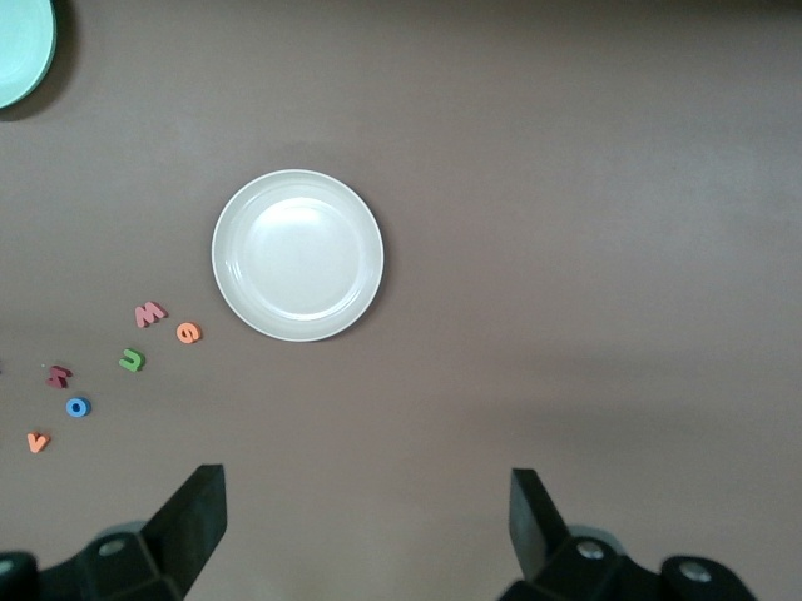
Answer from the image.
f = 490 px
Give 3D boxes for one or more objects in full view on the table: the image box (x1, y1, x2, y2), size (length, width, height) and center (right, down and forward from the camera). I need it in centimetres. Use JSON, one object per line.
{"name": "white plate", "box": [212, 169, 383, 342], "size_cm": [19.5, 19.2, 2.1], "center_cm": [-12.0, -5.2, 57.5]}

